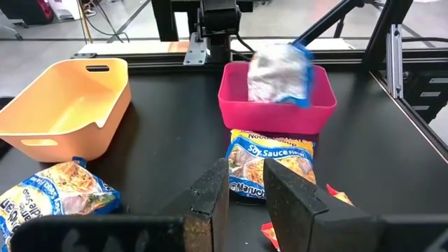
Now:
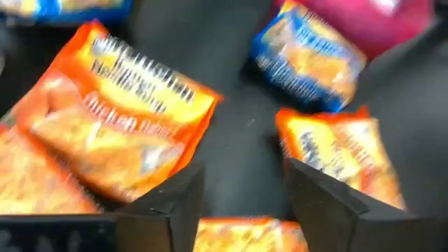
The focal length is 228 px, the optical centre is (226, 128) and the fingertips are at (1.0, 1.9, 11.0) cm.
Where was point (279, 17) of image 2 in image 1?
[232, 144]
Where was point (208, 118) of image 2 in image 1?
out of view
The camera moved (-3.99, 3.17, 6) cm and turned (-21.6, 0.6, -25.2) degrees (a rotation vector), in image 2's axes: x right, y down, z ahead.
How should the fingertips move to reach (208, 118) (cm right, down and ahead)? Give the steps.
Same point in image 1: out of view, so can't triangulate
Depth ~ 19.0 cm
Right of the camera = (x - centre x) * depth / focal length = (208 - 226) * 19.0 / 228 = -1.5 cm
Down from the camera = (y - centre y) * depth / focal length = (118 - 128) * 19.0 / 228 = -0.8 cm
Offset = (right, down, depth) - fingertips = (-1.5, -0.8, 19.0) - (1.0, 1.9, 11.0) = (-2.5, -2.7, 8.0) cm
Between the fingers? no
